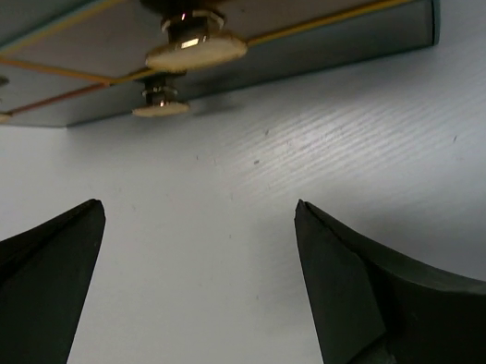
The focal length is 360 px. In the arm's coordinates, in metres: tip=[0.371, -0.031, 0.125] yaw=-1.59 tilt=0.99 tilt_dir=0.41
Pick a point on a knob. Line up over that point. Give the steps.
Knob: at (194, 48)
Spot straight below the gripper: (295, 192)
Gap right in the image: about 0.007 m, after correcting for the viewing angle (in raw pixels, the point is left of the landing spot)
Gap up in the image: about 0.061 m
Image right, in the arm's axes = (cos(yaw), sin(yaw)) = (cos(-1.59), sin(-1.59)) = (-0.019, -1.000)
Image up, in the arm's axes = (-sin(yaw), cos(yaw)) = (1.000, -0.019)
Move = gap right * image right + gap up * image up = 0.007 * (-0.019, -1.000) + 0.061 * (1.000, -0.019) = (0.061, -0.008) m
Goal = tip + move = (0.371, -0.031) + (0.061, -0.008) = (0.432, -0.039) m
Length of the move = sqrt(0.061^2 + (-0.008)^2) = 0.062 m
Lined up already (within 0.02 m)? 0.062 >= 0.02, so no
